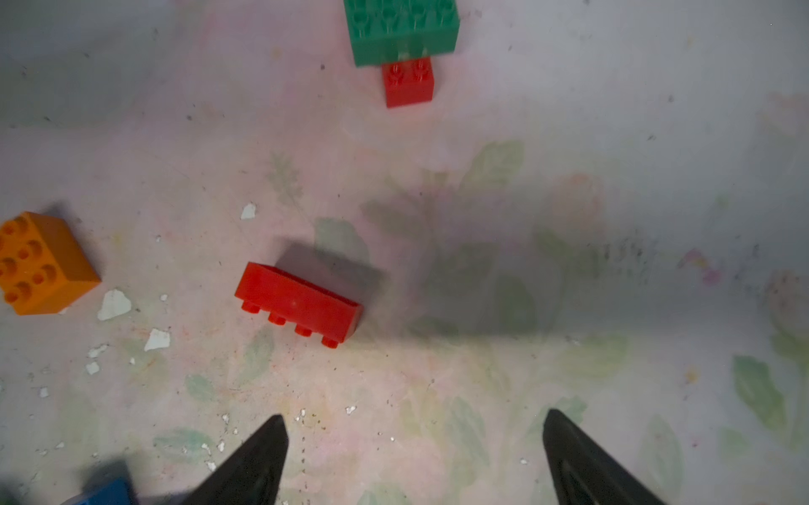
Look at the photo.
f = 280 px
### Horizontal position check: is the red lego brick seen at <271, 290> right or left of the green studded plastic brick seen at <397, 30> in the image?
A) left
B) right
A) left

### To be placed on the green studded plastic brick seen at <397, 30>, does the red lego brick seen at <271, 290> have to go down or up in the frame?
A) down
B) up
B) up

